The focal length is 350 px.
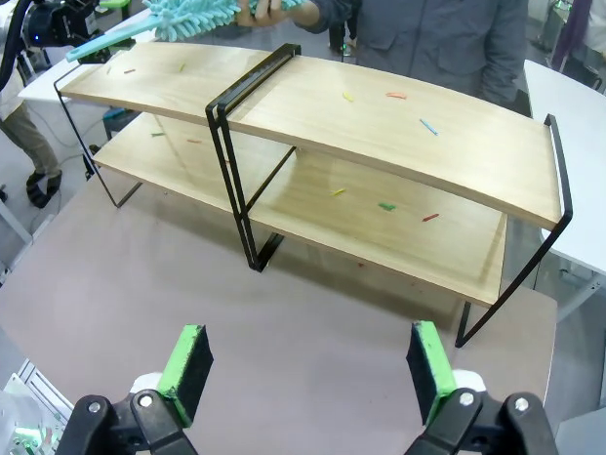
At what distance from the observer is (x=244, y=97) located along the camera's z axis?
0.424 m

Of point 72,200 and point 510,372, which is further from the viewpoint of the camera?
point 72,200

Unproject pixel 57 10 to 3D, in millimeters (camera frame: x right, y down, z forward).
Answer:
(-353, -315, 347)

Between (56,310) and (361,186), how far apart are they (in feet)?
2.235

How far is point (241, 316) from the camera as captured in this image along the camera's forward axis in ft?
2.019

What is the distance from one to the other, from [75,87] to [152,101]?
237 mm

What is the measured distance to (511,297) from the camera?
1.985 feet

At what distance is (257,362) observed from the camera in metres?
0.561

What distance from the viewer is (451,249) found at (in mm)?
493

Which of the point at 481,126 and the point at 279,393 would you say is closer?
the point at 481,126

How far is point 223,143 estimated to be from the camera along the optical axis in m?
0.442

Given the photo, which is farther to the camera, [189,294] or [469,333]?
[189,294]

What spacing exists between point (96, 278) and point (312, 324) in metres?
0.473

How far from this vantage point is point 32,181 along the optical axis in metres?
1.952

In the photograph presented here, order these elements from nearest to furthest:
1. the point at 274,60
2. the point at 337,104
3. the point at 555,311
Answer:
1. the point at 337,104
2. the point at 274,60
3. the point at 555,311

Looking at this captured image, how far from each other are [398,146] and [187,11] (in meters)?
0.333

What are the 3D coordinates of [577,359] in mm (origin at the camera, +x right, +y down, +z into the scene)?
(1279, 606, 1206)

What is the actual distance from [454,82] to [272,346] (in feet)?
2.410

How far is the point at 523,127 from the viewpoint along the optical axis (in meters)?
0.395

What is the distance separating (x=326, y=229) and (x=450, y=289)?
201 millimetres

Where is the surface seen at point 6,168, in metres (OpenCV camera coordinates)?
(-2.547, -0.527, 2.236)

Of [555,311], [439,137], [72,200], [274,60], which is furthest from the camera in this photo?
[72,200]

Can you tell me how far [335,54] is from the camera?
3206 mm
